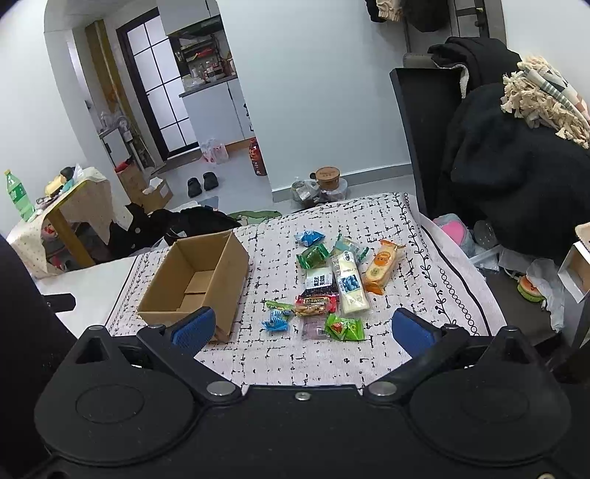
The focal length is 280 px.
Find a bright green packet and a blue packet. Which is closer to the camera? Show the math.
Bright green packet: pixel (314, 257), depth ≈ 51.3 cm
Blue packet: pixel (310, 237), depth ≈ 59.0 cm
Comparison: 51.3 < 59.0
Closer: bright green packet
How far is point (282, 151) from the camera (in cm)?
157.9
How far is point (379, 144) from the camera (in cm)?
155.7
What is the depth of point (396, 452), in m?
0.037
